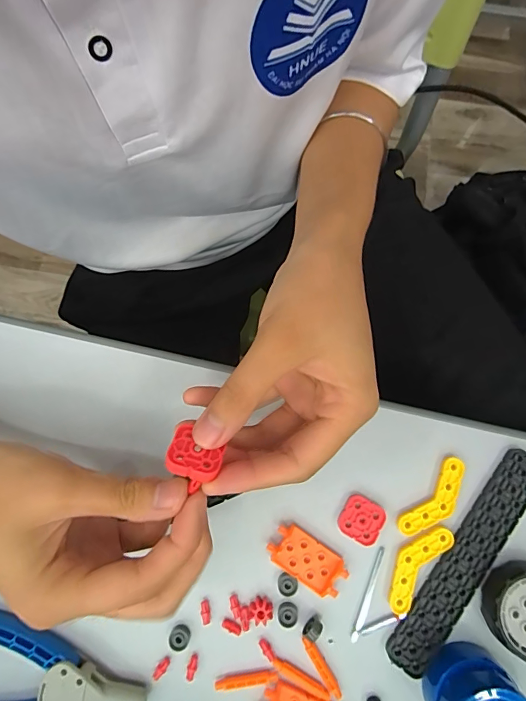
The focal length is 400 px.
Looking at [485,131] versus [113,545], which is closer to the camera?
[113,545]

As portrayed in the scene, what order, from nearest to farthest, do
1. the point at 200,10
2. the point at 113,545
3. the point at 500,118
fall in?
the point at 200,10 → the point at 113,545 → the point at 500,118

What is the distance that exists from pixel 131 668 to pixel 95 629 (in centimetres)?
3.2

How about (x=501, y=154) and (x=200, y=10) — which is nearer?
(x=200, y=10)

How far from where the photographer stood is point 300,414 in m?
0.218

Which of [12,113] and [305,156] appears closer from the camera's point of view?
[12,113]

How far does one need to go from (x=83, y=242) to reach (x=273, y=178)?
16.5 cm

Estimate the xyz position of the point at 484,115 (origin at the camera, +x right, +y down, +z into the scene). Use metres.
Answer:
(0.558, -0.593, 1.019)

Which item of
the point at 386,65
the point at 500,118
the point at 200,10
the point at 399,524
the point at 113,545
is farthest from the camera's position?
the point at 500,118

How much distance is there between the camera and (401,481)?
26.1 cm

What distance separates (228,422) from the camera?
0.613 feet

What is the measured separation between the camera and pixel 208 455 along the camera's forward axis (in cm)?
18.9

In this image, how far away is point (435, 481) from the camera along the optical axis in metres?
0.259

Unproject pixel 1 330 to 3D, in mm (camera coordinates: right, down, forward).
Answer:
(-186, -15, 286)

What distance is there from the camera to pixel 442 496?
0.256m

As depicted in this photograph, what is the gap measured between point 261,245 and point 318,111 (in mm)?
215

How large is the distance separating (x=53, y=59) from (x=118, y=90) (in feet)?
0.107

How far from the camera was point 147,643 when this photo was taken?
24.7 cm

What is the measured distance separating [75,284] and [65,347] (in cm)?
25.1

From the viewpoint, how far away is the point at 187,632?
246 mm

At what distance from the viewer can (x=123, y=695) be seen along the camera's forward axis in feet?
0.769

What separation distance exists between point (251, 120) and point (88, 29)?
0.314 feet

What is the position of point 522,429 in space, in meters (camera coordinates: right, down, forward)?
(0.177, 0.054, 0.275)
